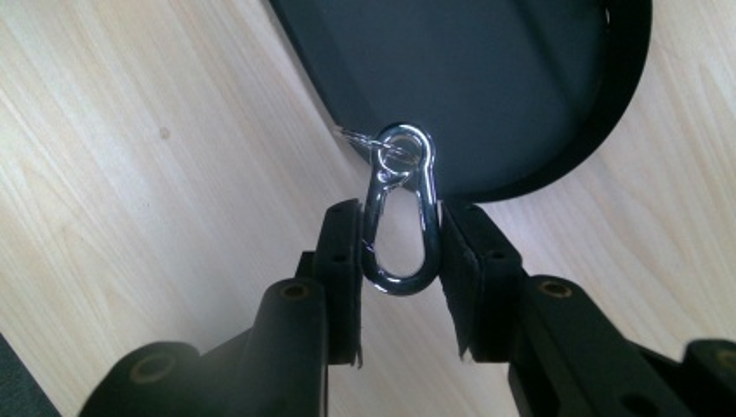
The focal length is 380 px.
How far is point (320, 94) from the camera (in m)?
0.204
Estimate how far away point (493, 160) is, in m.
0.208
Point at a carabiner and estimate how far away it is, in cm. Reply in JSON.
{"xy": [391, 171], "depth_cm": 10.0}
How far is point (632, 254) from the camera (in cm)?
21.8
